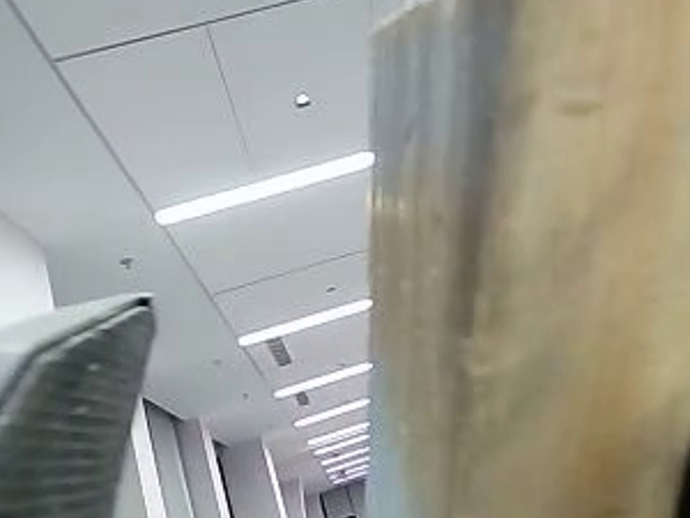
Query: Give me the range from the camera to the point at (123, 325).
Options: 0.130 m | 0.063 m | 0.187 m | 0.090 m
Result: 0.090 m
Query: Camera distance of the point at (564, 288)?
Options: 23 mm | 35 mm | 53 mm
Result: 53 mm
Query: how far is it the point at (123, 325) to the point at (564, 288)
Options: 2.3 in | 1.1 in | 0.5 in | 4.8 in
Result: 2.3 in
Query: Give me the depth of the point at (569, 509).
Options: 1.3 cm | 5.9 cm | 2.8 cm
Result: 5.9 cm
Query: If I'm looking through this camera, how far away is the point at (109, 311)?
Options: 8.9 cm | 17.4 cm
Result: 8.9 cm
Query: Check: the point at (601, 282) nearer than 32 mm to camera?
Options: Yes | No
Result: No
